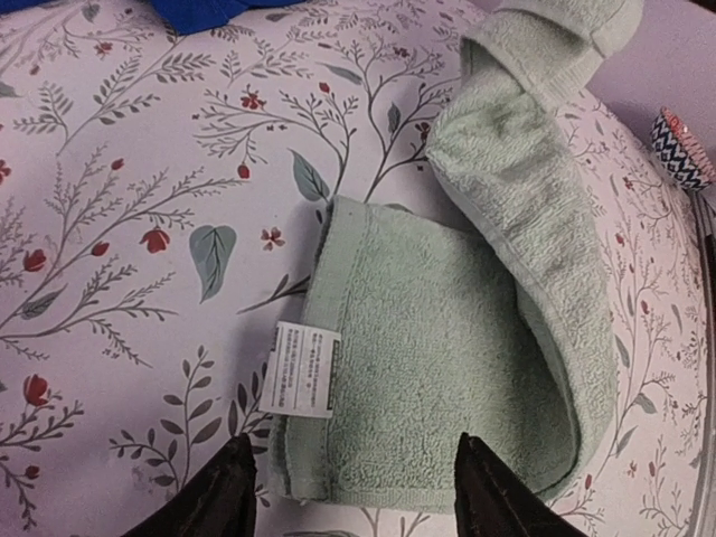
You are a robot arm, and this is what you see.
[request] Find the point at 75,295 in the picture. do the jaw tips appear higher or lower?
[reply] Lower
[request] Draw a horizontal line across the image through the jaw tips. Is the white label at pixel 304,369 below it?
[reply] No
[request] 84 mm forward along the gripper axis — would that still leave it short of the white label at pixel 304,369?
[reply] No
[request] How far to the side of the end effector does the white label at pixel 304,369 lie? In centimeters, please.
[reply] 1.7 cm to the left
